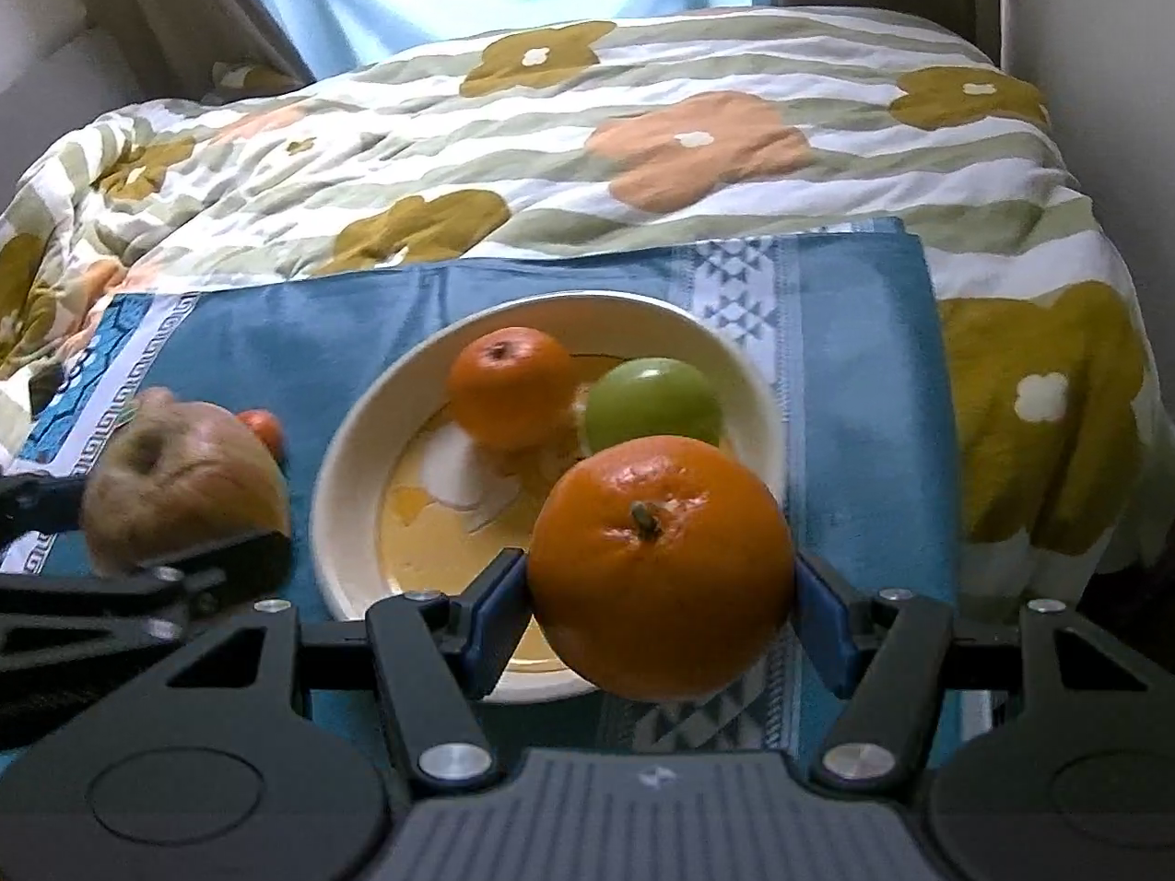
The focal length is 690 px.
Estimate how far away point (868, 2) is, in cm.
120.2
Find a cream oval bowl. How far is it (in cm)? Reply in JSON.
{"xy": [591, 322], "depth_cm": 33.3}
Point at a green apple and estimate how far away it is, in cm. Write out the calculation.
Position in the image: (647, 396)
Edges: (585, 407), (719, 399)
Size in the image = √((719 − 585)² + (407 − 399)²) = 134 px
Actual size ≈ 5.3 cm
Depth = focal length × actual size / size in the image = 690 × 5.3 / 134 = 27.3 cm
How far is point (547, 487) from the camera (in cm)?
29.6
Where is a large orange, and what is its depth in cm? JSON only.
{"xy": [663, 550], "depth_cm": 11.3}
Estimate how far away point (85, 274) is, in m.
0.867
